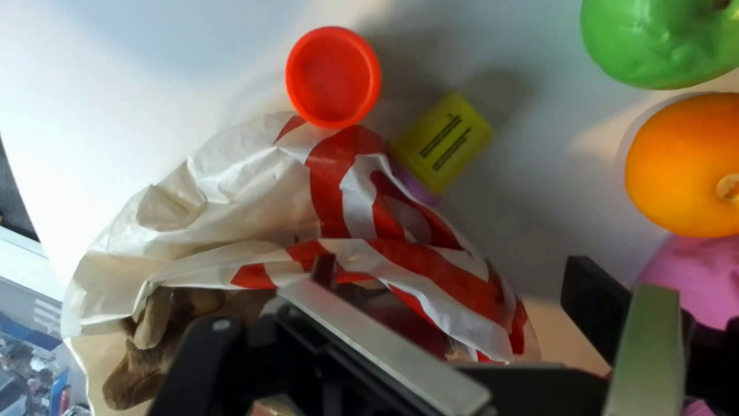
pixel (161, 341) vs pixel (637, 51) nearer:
Pixel (637, 51).
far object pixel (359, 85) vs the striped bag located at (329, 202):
The striped bag located at (329, 202).
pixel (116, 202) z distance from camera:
34.6 cm.
